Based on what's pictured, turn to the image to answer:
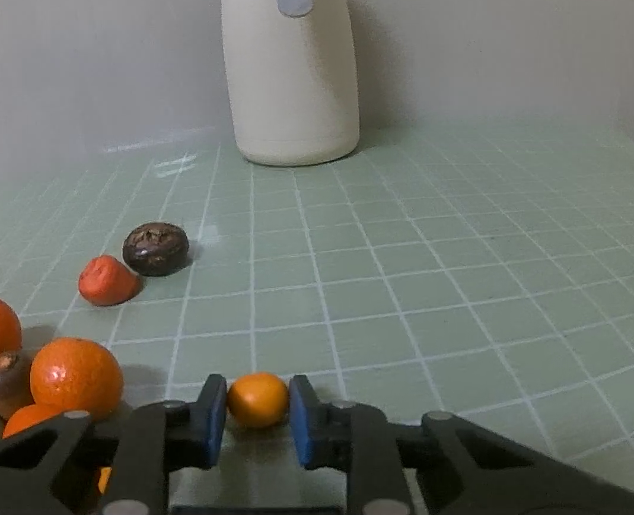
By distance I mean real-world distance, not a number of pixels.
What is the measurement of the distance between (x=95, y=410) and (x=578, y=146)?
53.9 cm

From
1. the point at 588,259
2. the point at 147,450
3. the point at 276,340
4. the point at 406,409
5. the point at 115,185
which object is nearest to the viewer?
the point at 147,450

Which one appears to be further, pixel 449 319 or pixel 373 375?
pixel 449 319

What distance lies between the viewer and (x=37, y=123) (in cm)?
46.9

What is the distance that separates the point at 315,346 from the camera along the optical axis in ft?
0.639

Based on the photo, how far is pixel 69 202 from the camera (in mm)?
380

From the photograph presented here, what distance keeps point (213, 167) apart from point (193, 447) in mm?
377

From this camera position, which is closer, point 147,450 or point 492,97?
point 147,450

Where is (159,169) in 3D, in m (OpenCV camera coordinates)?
(-0.164, -0.094, 0.440)

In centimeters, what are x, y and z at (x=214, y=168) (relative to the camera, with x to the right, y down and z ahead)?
(-10.1, -9.0, 42.6)

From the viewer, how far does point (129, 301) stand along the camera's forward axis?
23.2 centimetres

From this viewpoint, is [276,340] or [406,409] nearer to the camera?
[406,409]

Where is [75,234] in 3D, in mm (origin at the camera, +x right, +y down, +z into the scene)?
(-193, -21, 317)

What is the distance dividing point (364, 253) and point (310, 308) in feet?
0.199

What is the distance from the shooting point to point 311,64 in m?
0.357

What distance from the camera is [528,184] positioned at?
0.351 meters

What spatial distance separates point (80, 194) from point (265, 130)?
0.653 ft

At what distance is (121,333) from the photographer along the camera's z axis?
0.207m

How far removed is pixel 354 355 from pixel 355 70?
307 mm

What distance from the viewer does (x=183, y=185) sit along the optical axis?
391 millimetres

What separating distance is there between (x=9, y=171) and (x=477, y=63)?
63.4 centimetres

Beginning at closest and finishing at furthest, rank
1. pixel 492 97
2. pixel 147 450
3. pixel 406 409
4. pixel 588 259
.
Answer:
pixel 147 450, pixel 406 409, pixel 588 259, pixel 492 97

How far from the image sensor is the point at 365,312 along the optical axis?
0.700 feet
